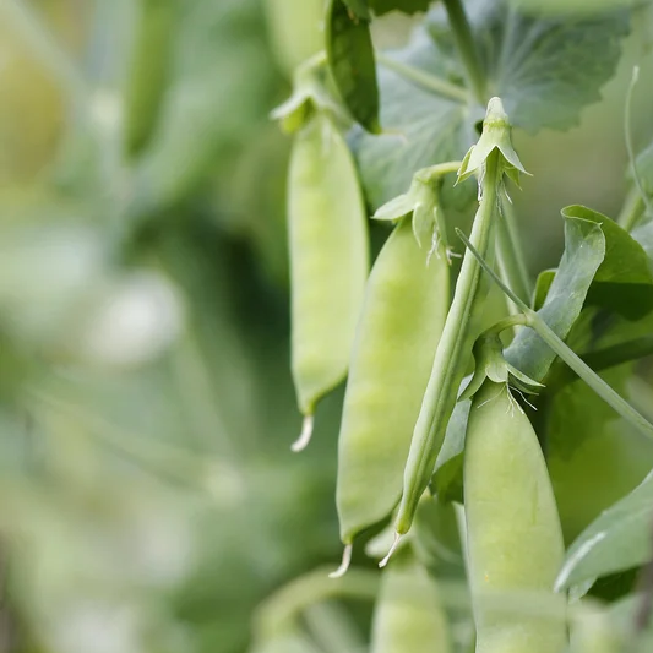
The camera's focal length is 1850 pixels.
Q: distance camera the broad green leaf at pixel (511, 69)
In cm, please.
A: That's 39.7 centimeters.
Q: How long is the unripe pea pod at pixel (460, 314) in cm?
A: close to 8.3 centimeters
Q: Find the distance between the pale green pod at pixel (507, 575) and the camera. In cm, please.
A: It's roughly 31.5 centimeters from the lens.
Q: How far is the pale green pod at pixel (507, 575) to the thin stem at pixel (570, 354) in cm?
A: Roughly 4.0 centimeters in a straight line.
